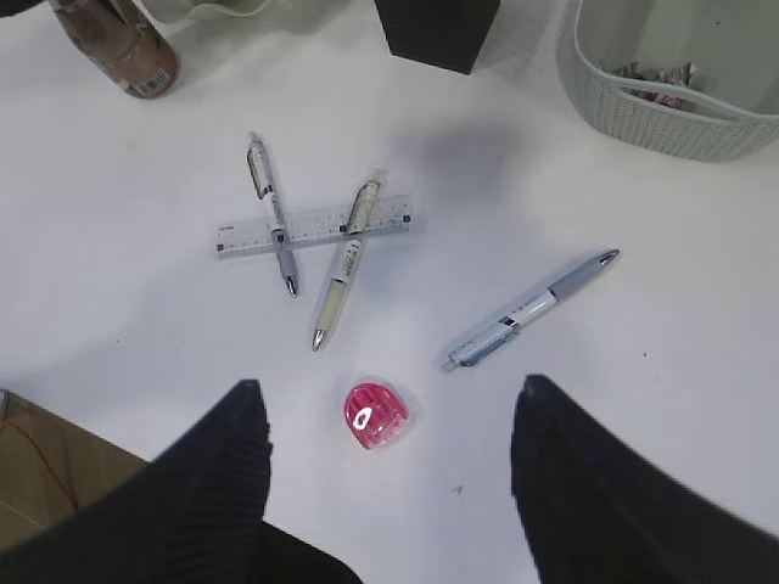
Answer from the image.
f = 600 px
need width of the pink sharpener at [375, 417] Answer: Close to 3.9 centimeters.
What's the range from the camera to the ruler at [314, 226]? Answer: I'd say 46.6 centimeters.
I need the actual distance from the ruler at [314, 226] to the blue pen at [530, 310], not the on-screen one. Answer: About 17.6 centimeters, straight-line.
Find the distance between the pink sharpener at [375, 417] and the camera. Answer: 40.4 centimeters or so.
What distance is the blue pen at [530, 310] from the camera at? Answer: I'd say 41.1 centimeters.
